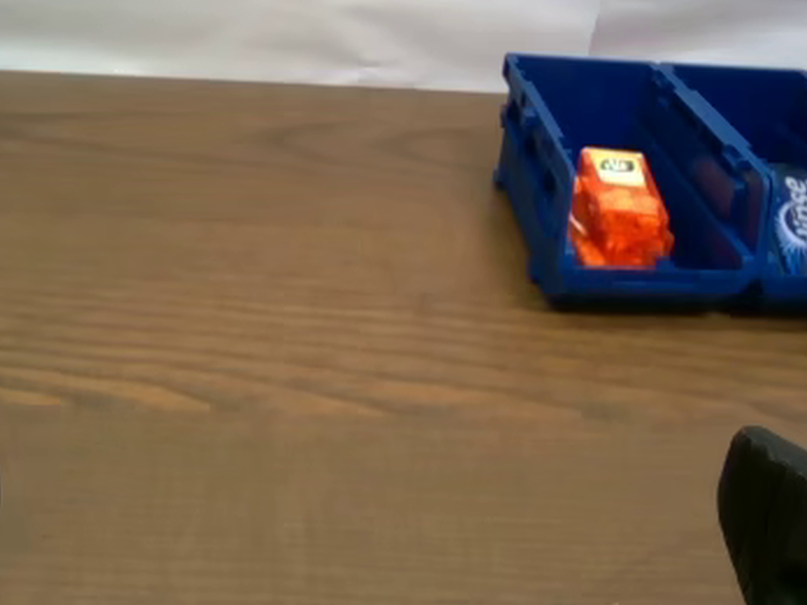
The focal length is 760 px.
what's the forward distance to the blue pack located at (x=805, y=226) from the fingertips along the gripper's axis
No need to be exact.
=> 12 inches.
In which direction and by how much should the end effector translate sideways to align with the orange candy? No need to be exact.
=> 5 inches right.
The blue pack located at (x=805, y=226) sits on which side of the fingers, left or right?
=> Right.
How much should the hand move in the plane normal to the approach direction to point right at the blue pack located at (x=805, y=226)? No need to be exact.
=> 9 inches right, 5 inches down.
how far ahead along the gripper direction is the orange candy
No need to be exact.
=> 11 inches.
